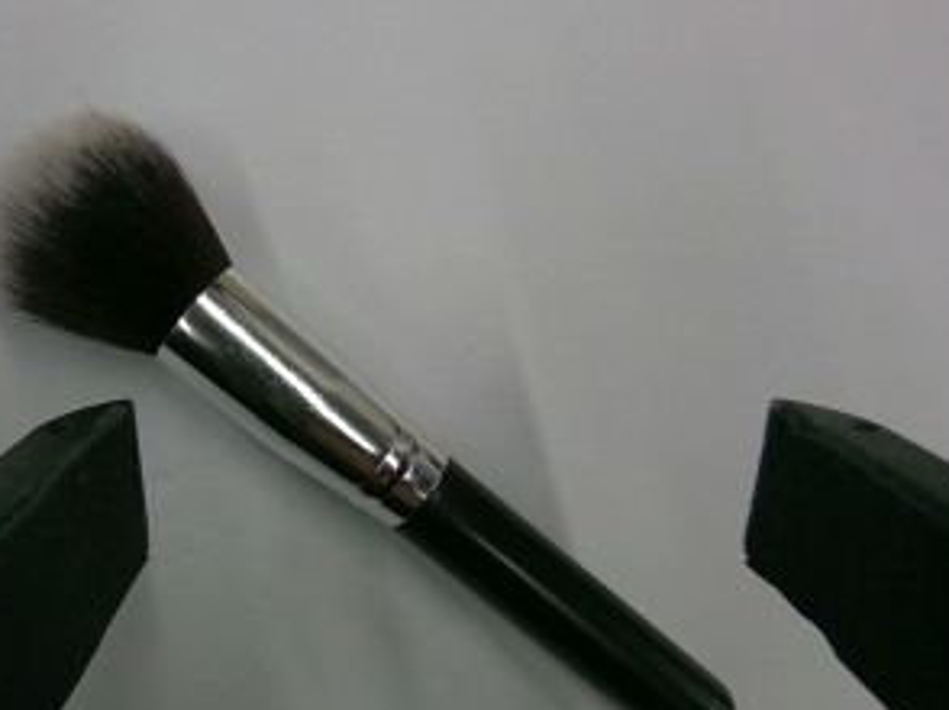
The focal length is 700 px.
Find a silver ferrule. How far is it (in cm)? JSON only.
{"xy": [234, 346], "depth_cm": 11.6}
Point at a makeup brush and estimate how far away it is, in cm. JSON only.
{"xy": [104, 250], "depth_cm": 11.1}
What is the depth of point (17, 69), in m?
0.13
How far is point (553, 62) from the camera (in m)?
0.15
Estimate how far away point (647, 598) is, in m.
0.15
